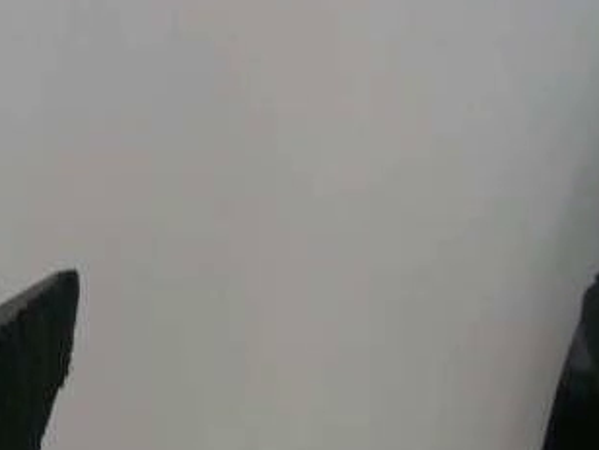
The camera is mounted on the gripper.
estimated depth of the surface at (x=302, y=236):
422 millimeters
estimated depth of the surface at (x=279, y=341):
436 millimeters
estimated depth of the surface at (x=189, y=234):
425 millimeters
